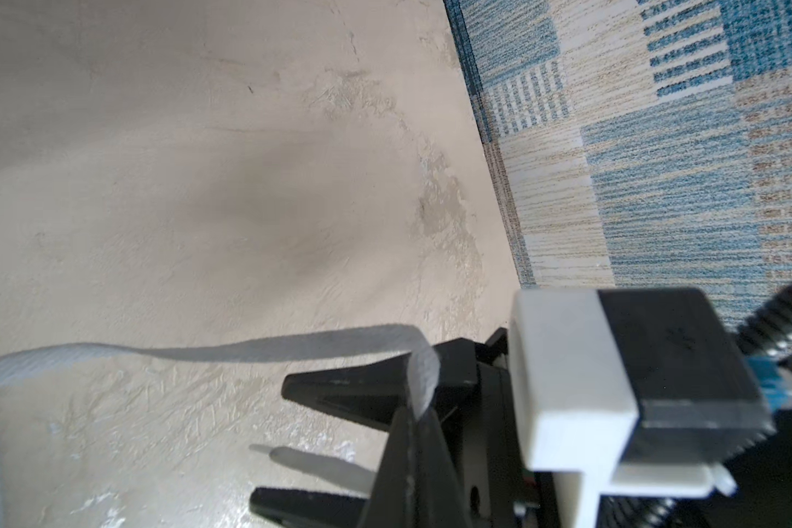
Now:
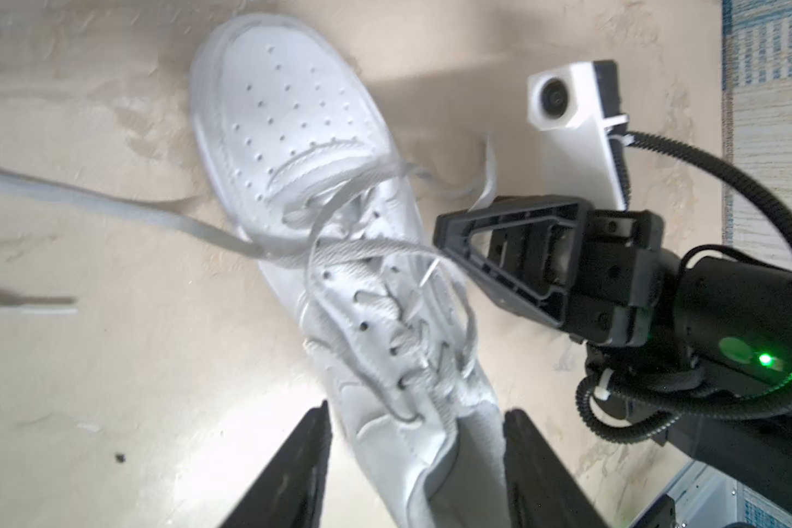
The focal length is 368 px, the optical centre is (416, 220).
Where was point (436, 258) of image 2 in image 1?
moved
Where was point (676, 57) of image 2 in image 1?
[423, 121]
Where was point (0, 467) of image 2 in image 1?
out of view
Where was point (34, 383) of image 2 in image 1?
out of view
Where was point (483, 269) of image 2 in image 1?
moved
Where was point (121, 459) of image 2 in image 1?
out of view
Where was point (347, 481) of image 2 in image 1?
out of view
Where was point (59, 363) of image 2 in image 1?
out of view
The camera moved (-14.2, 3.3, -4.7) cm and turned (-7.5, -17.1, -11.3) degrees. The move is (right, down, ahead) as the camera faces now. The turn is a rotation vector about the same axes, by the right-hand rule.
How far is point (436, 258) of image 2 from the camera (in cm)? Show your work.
In image 1: it moved, so can't triangulate
Depth: about 17.3 cm
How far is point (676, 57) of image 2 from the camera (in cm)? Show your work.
In image 1: (423, 121)
Lens distortion: small, but non-square pixels can throw off triangulation
Depth: about 39.7 cm
